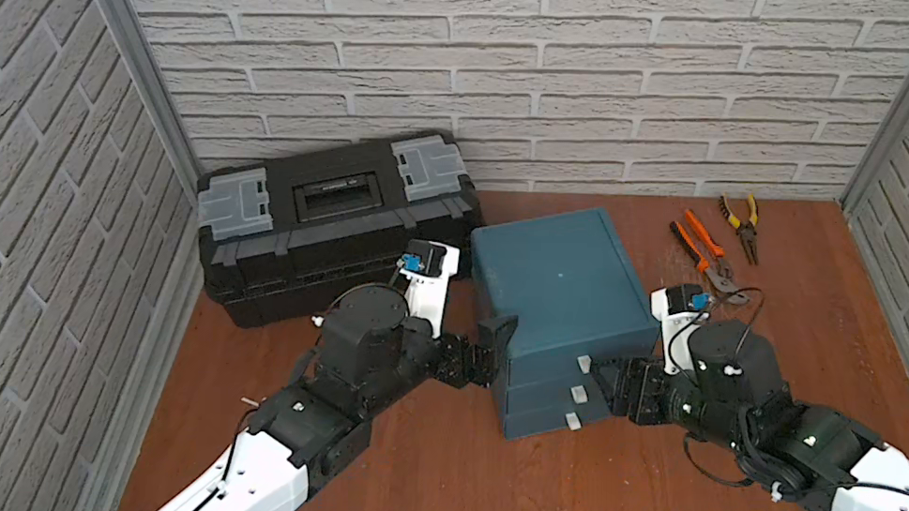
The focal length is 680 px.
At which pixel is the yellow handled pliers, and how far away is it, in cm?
(746, 228), 118.8 cm
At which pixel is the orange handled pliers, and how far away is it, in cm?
(722, 278), 111.7 cm
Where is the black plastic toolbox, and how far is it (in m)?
(295, 239), 0.942 m
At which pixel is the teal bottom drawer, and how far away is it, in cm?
(568, 415), 92.3 cm
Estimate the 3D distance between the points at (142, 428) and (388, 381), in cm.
54.0
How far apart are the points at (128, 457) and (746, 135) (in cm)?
108.2
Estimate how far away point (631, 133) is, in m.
1.167
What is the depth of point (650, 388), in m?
0.684
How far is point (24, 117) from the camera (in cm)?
79.1
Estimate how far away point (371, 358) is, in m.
0.576
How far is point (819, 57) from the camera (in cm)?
105.1
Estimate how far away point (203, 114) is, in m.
1.135
